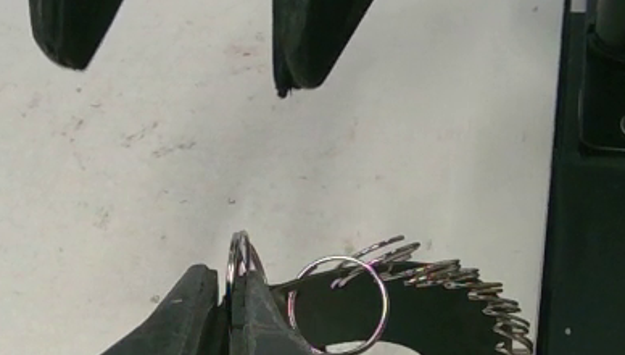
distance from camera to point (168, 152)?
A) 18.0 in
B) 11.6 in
A

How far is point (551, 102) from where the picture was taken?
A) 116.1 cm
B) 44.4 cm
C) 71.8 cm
B

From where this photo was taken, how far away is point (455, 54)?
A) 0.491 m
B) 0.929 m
A

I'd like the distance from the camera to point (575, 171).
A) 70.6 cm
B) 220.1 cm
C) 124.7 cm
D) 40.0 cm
D

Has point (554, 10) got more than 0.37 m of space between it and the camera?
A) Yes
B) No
A

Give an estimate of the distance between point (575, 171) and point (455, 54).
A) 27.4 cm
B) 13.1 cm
B

